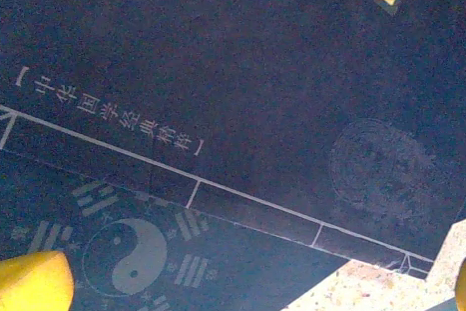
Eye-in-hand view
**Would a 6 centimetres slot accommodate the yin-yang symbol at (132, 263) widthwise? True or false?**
True.

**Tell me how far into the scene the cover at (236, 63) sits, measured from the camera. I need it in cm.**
11.0 centimetres.

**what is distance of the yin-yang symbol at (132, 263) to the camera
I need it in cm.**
11.4 centimetres.

